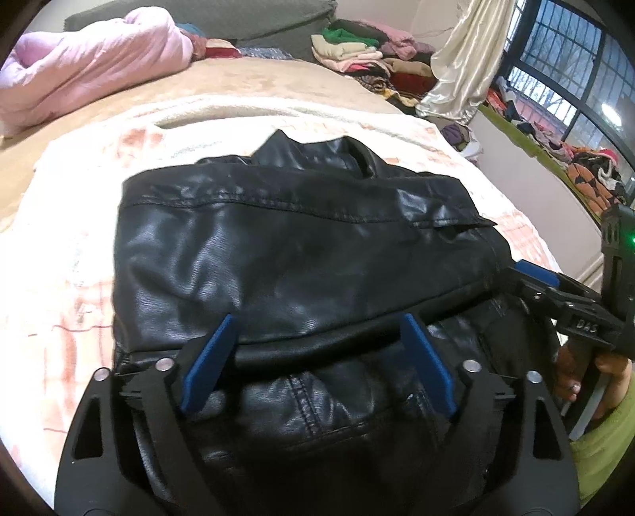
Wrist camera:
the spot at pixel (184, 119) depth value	31.9 centimetres.
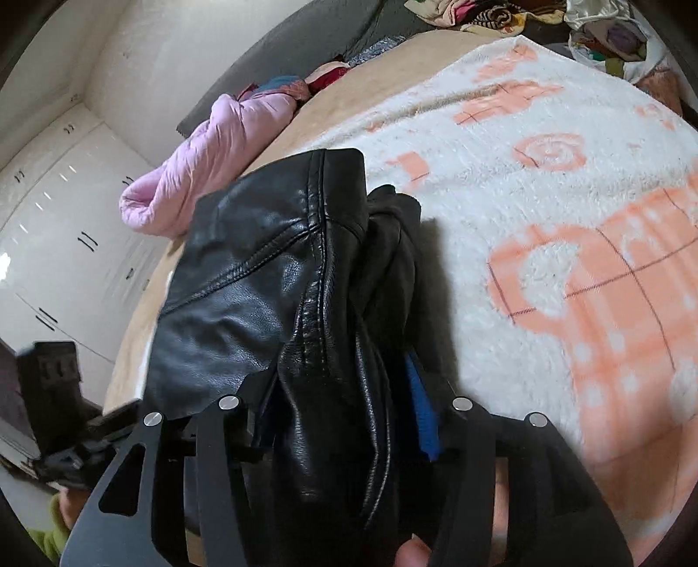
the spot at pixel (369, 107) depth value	47.7 centimetres.
